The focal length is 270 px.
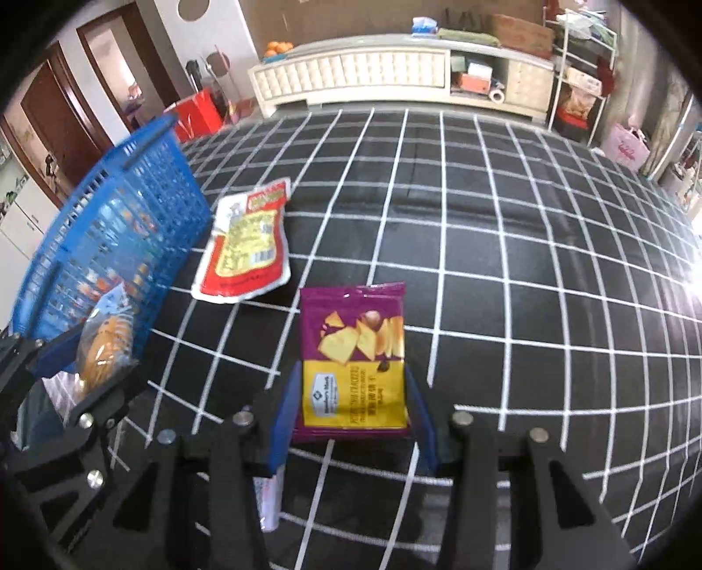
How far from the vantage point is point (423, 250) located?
0.663 feet

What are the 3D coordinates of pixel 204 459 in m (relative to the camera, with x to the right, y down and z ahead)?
(-0.045, 0.049, 0.062)

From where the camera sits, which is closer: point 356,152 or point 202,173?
point 356,152

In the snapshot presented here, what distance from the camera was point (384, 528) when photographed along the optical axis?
4.55 inches

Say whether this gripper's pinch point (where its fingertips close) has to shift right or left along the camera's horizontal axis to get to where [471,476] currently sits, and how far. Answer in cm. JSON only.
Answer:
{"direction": "right", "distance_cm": 2.8}

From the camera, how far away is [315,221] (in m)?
0.234

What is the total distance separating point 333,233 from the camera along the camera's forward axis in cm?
22.4

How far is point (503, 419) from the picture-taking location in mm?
136

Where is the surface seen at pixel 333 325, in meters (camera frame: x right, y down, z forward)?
(-0.009, 0.013, 0.126)

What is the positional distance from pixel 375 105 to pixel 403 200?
140.6cm

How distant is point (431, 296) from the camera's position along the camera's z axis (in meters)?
0.183

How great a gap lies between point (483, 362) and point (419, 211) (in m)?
0.137

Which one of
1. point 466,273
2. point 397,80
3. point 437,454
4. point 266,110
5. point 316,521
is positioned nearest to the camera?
point 437,454

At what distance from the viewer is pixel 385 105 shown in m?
1.214

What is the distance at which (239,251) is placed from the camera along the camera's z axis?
222 millimetres

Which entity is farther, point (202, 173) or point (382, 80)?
point (382, 80)

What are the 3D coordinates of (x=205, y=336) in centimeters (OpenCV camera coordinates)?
(-12.2, 3.1, 19.6)

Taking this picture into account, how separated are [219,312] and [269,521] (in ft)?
0.536

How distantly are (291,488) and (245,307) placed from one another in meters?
0.139

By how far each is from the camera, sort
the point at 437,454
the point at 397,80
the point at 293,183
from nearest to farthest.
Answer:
the point at 437,454
the point at 293,183
the point at 397,80

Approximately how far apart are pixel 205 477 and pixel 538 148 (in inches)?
19.71

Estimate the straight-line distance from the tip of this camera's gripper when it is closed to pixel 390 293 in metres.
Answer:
0.043

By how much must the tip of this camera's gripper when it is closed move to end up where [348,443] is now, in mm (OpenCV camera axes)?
(-4, 51, 16)

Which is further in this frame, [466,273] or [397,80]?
[397,80]

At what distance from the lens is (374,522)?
4.66 inches

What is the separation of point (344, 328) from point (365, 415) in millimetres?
42

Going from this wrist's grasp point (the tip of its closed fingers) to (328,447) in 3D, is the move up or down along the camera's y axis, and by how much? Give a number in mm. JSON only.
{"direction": "down", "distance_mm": 55}
